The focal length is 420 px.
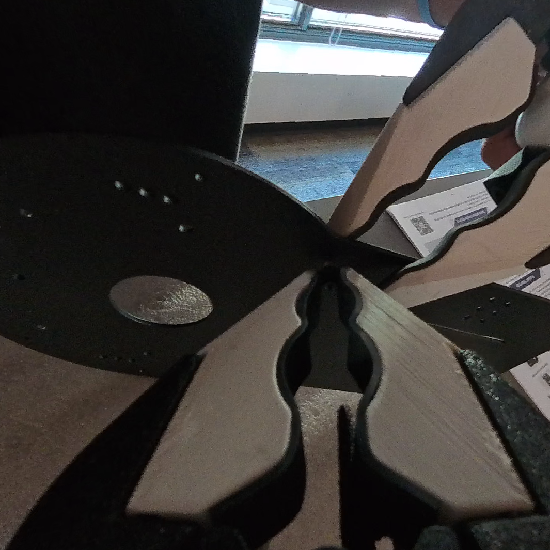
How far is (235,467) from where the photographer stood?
6.8cm

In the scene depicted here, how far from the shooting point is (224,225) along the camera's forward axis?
140mm

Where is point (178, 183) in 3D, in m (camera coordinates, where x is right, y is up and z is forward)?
(-0.026, 0.025, 0.128)

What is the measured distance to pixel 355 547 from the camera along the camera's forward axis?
0.695 feet

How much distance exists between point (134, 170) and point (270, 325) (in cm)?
5.8

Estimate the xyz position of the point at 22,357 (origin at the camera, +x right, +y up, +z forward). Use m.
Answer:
(-0.127, -0.045, 0.232)

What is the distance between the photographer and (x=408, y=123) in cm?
14.1

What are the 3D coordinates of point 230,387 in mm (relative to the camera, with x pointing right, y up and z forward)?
(-8, -24, 86)

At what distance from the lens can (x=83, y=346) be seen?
0.698 feet

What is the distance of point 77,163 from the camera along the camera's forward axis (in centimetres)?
12.4

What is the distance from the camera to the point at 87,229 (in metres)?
0.144

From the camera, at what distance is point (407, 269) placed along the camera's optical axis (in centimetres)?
14.2

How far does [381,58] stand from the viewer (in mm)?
2393
